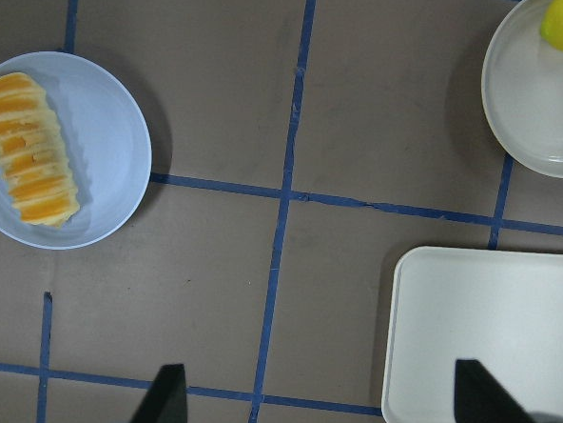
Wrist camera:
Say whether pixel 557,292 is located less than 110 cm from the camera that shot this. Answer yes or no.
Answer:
yes
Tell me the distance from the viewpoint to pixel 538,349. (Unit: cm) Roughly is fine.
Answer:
51 cm
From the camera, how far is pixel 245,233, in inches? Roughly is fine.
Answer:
19 in
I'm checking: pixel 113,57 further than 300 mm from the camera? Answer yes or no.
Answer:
yes
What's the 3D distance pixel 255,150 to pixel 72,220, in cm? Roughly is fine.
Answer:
21 cm
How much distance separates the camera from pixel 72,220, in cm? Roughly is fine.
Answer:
48 cm
